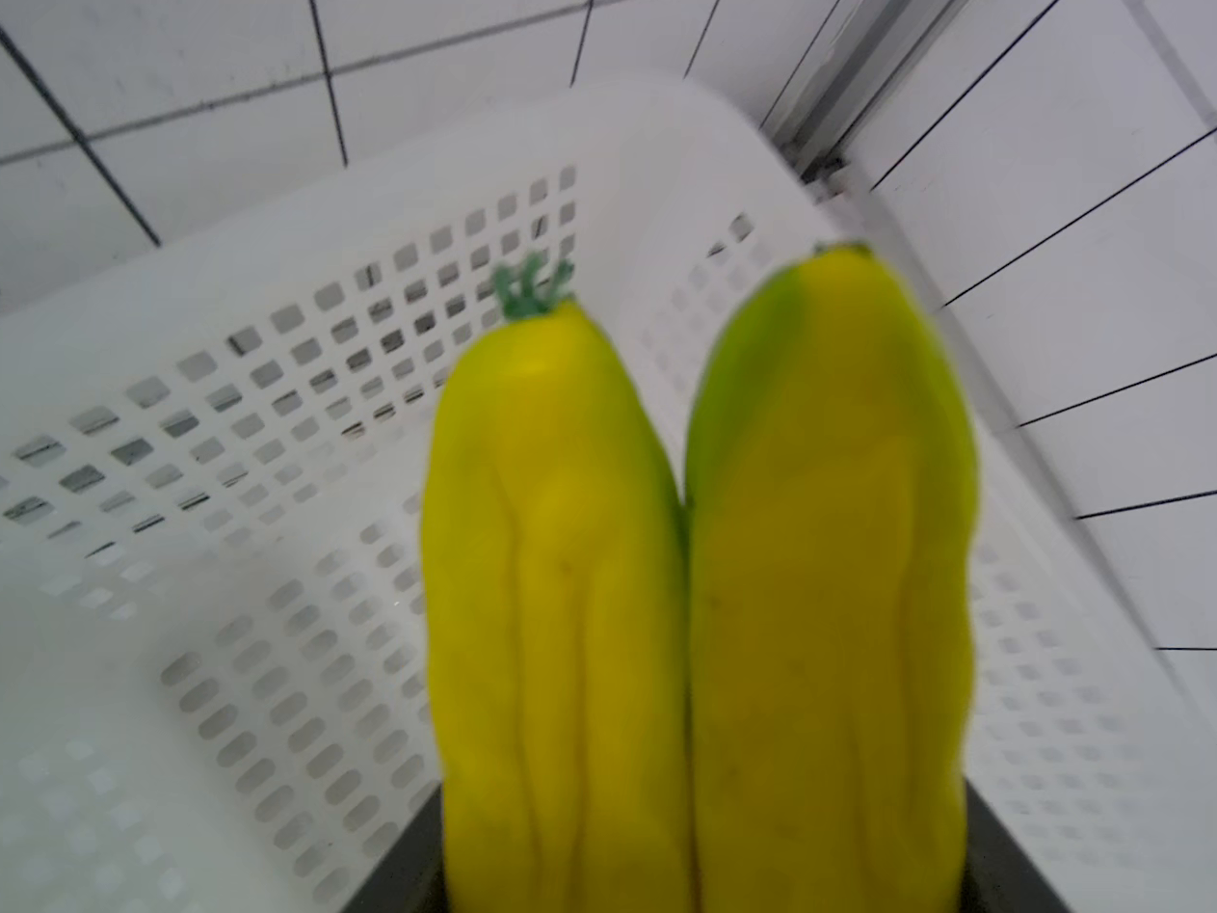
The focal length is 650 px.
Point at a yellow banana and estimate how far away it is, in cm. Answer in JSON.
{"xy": [550, 527], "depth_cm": 6.7}
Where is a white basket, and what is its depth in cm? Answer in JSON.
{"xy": [82, 732], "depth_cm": 18.4}
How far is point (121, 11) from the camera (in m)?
0.136
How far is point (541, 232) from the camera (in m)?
0.202
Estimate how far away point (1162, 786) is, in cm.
21.3
